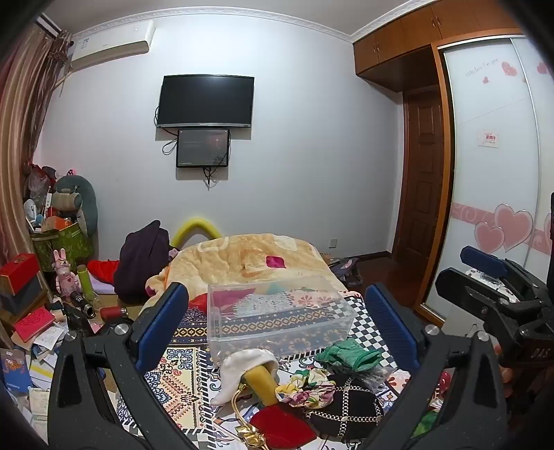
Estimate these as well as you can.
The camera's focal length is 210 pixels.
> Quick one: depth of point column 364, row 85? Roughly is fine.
Somewhere near 1.8 m.
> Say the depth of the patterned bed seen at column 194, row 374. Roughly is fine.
That's 0.3 m.
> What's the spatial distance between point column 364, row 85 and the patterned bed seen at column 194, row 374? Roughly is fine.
That's roughly 2.5 m.
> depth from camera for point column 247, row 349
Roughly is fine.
Approximately 0.3 m.
